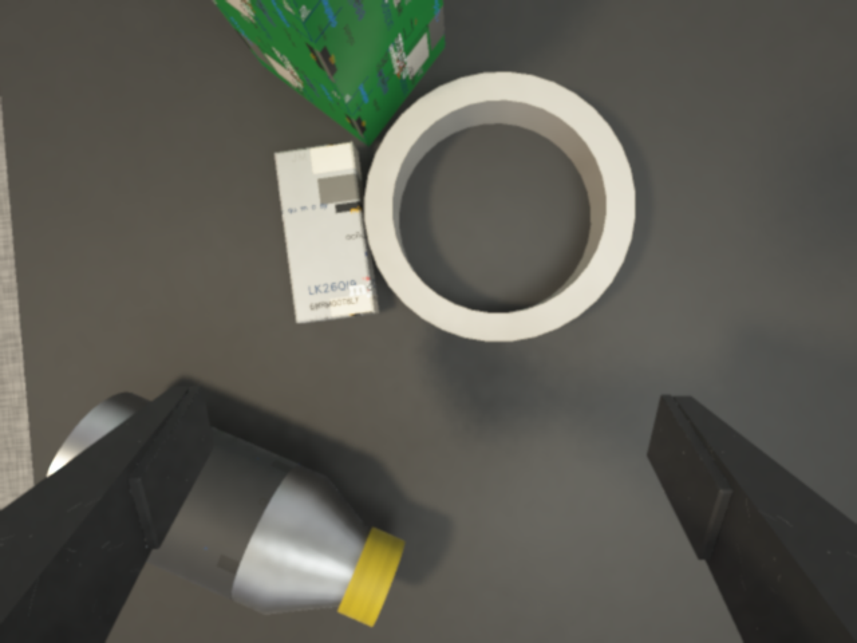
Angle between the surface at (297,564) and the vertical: 62°
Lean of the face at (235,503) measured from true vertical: 57°
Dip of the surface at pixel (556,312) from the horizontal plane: 0°
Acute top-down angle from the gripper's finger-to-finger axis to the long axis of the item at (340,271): 81°
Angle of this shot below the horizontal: 87°
